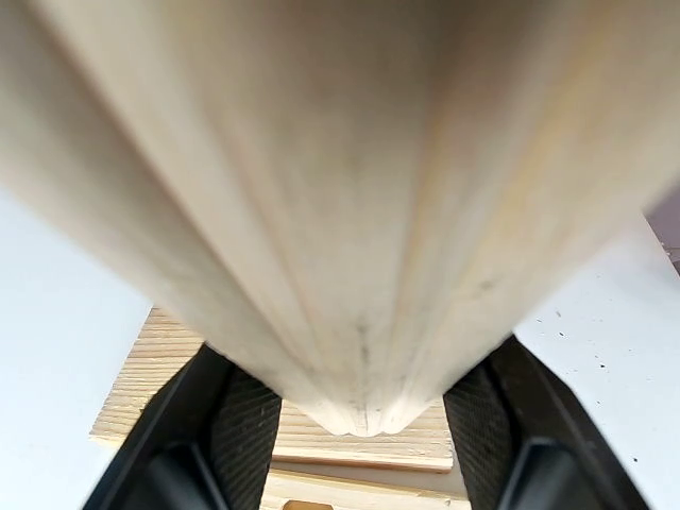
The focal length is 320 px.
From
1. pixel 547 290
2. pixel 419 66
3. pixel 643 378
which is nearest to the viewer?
pixel 419 66

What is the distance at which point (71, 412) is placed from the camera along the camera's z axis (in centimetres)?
25.4

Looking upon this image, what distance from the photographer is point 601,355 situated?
0.226 m

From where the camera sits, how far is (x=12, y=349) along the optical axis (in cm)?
29.9

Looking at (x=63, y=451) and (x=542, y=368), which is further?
(x=63, y=451)

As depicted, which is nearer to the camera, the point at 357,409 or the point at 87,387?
the point at 357,409

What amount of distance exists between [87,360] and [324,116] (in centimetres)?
34.5

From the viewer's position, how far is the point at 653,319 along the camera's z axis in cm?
23.7

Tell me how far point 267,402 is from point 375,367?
28 mm

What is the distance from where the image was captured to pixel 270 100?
3.8 cm

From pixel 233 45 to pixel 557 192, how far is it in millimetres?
45

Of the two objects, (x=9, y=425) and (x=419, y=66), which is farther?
(x=9, y=425)

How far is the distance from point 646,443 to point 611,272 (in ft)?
0.431

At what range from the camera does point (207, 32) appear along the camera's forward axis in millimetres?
36

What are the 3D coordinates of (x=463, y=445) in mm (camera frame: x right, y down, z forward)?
(25, 38, 73)

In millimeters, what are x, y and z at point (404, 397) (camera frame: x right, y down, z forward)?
(12, 28, 74)

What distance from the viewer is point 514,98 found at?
0.123ft

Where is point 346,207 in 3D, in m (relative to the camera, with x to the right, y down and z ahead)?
(0.000, -0.009, 0.043)

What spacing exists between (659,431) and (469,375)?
220 mm

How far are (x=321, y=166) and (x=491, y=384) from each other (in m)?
0.050

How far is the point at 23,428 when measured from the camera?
25.1cm

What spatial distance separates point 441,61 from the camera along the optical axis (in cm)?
3.6

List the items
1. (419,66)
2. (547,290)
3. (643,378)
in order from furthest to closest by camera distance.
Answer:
(643,378) → (547,290) → (419,66)
